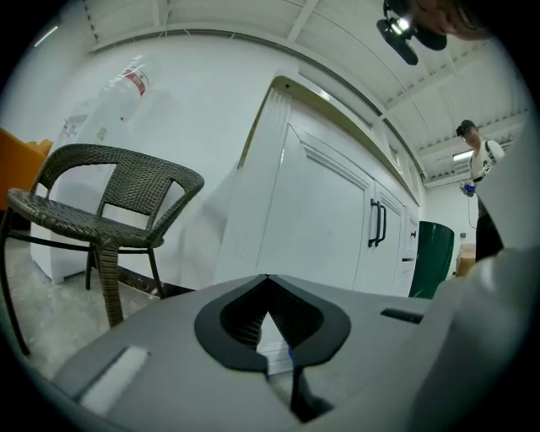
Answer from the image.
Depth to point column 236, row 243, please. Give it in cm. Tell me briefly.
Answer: About 16.1 centimetres from the camera.
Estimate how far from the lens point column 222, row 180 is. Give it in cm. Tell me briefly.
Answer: Maybe 64.3 centimetres.
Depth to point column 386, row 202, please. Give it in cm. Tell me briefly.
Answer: Somewhere near 32.4 centimetres.
